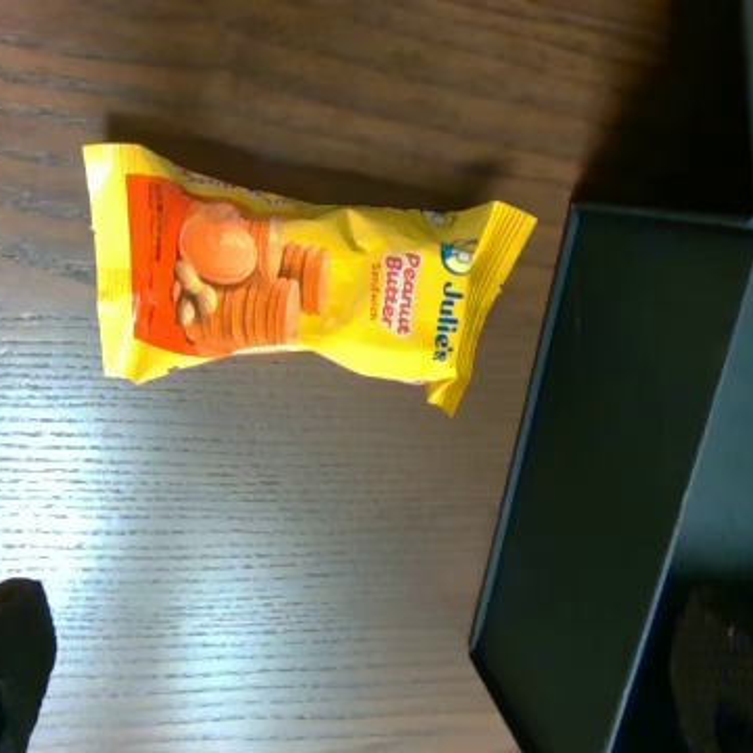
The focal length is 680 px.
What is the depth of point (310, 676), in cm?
26.4
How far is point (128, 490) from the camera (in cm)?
22.3
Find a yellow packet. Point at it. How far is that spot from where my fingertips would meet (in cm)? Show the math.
Where the fingertips would meet: pixel (350, 617), depth ≈ 9.5 cm
Yellow packet: pixel (243, 270), depth ≈ 18.0 cm
Ahead = object depth - fingertip depth = 18.0 - 9.5 = 8.5 cm
Right of the fingertips ≈ -2.9 cm
Down from the fingertips ≈ -6.2 cm
Distance = √(ahead² + right² + down²) = √(8.5² + (-2.9)² + (-6.2)²) = 10.9 cm
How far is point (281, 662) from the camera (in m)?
0.258
